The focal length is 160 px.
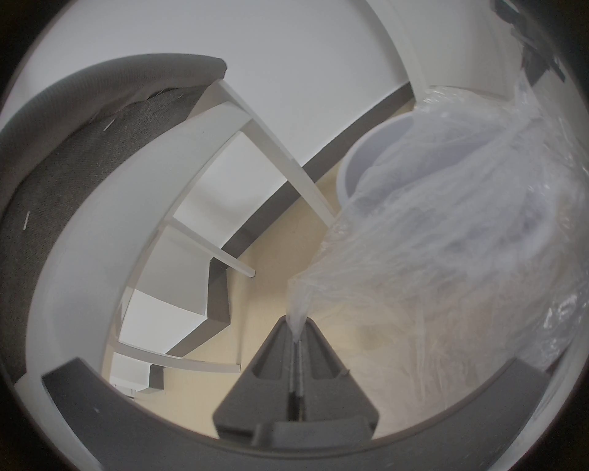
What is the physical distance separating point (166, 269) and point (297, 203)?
558 millimetres

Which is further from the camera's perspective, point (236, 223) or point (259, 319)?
point (236, 223)

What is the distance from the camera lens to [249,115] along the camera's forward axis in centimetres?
15.9

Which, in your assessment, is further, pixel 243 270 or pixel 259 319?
pixel 243 270

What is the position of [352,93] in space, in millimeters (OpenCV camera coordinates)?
(226, -572, 482)

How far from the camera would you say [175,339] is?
19.01 inches

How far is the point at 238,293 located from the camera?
0.583 metres

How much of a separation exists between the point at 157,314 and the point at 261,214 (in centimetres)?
53.9

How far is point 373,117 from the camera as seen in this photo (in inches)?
22.08

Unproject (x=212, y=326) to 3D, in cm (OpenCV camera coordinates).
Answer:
(-30.7, 33.7, 49.8)

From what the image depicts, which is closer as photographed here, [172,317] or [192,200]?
[172,317]

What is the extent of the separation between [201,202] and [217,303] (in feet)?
1.278

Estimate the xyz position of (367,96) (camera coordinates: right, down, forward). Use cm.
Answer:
(30.9, -59.5, 50.4)

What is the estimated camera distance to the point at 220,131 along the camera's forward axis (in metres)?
0.122

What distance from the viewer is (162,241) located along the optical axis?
0.497 m

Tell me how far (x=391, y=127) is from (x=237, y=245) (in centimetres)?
67.6

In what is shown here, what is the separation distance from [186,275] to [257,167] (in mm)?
481

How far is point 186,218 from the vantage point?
0.543 m

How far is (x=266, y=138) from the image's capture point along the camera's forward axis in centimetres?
18.6

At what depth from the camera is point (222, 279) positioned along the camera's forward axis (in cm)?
65.4

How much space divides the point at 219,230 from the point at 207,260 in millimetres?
161
